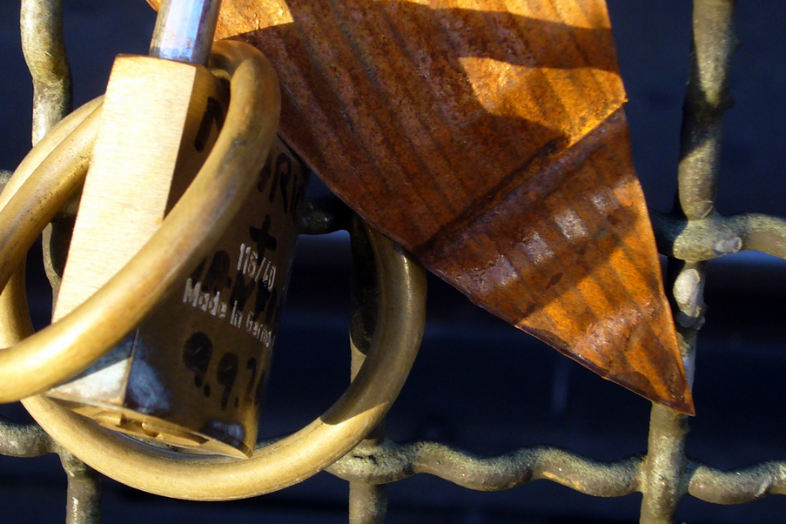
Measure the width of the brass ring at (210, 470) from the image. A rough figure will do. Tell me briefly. 44 millimetres
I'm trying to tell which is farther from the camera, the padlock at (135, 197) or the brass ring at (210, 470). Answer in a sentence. My answer is the brass ring.
